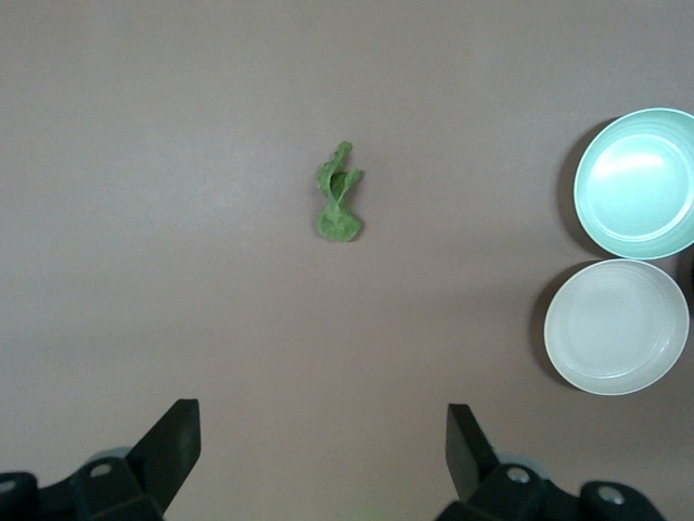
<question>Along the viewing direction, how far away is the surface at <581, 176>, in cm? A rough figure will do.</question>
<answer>The surface at <581, 176> is at a depth of 56 centimeters.</answer>
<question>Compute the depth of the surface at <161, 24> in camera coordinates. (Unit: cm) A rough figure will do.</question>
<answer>Along the camera's viewing axis, the surface at <161, 24> is 57 centimeters out.</answer>
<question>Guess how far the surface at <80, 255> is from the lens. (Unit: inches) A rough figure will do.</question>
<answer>In this image, the depth of the surface at <80, 255> is roughly 24 inches.</answer>
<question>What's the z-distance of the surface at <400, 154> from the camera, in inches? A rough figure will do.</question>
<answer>The camera is separated from the surface at <400, 154> by 23 inches.</answer>
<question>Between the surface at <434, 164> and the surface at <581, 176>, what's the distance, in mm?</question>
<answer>The vector from the surface at <434, 164> to the surface at <581, 176> has a length of 196 millimeters.</answer>
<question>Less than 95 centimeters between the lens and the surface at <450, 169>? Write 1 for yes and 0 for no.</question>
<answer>1</answer>
